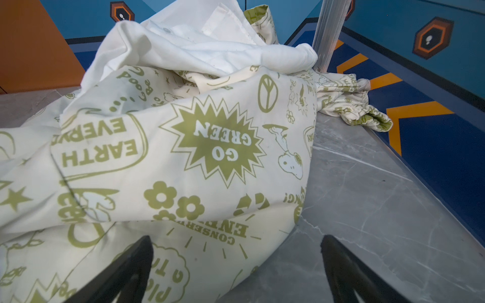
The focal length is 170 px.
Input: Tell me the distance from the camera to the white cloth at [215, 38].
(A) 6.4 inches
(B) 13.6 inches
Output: B
